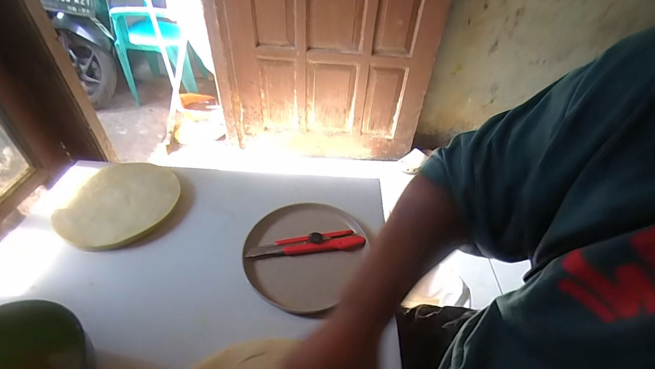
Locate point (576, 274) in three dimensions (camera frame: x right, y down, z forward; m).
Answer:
(0.163, 0.059, 0.217)

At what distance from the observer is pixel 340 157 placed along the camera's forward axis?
1.982m

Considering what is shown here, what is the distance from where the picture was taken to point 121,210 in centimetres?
53.4

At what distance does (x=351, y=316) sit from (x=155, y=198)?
1.327 feet

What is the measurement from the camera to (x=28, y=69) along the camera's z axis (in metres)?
0.569

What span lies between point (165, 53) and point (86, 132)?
170.8 cm

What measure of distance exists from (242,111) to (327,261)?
133.7 cm

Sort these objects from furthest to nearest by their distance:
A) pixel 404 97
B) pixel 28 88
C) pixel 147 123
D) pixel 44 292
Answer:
pixel 147 123 > pixel 404 97 > pixel 28 88 > pixel 44 292

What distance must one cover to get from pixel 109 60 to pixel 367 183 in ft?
8.111

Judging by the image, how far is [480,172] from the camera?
0.334 meters

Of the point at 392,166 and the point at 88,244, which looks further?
the point at 392,166

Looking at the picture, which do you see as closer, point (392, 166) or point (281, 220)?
point (281, 220)

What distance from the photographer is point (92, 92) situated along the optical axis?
2.318 meters

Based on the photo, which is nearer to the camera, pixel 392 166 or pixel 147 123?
pixel 392 166

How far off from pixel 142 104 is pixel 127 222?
7.575 feet

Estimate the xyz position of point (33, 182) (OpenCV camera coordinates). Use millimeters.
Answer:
(-566, -4, 635)

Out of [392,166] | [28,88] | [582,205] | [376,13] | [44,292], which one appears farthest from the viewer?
[392,166]

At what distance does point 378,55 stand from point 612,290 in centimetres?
145.3

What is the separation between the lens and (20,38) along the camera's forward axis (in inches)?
21.30

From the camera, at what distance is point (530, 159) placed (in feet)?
0.959

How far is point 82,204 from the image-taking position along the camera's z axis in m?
0.542

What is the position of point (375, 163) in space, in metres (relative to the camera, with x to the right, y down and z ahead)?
(0.276, -0.120, 1.889)

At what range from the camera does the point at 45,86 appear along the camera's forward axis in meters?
0.592
